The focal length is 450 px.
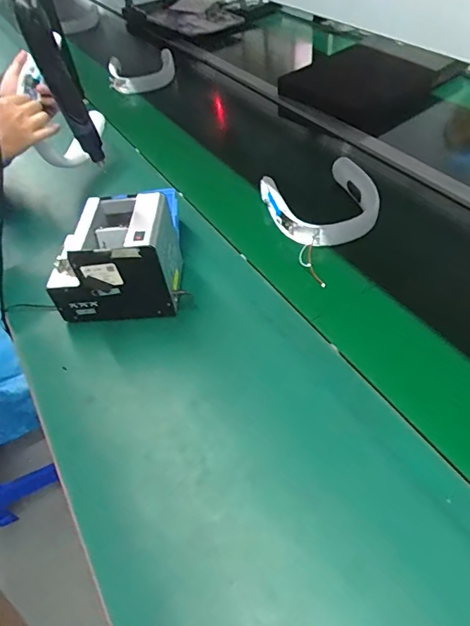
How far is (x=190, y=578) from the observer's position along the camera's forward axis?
0.46 metres

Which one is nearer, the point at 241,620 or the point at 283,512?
the point at 241,620

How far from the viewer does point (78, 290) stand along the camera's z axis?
665 mm

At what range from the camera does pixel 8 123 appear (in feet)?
2.48

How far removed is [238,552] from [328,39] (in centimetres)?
181.2

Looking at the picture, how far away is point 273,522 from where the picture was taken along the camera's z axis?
0.50 m

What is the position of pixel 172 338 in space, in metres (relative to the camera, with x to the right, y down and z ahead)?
(-0.096, 0.039, 0.694)

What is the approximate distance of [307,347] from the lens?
26.43 inches

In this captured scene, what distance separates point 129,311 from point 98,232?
12.6 centimetres

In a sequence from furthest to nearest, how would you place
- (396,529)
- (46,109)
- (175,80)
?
(175,80)
(46,109)
(396,529)

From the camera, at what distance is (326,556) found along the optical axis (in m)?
0.47

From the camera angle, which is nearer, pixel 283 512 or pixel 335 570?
pixel 335 570

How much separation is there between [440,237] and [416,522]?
494 millimetres

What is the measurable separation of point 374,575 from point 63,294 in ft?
1.76

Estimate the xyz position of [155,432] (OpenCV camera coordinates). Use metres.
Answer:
(-0.101, 0.153, 0.579)

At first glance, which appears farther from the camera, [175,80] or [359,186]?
[175,80]

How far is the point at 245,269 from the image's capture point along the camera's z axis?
760 millimetres

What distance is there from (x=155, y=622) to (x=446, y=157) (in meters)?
1.88

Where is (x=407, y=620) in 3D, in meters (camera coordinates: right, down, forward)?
(0.160, 0.285, 0.420)

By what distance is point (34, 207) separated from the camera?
0.96m

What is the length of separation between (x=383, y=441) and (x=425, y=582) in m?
0.16

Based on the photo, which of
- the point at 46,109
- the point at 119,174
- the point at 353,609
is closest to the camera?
the point at 353,609

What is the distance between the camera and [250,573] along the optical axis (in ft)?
1.52
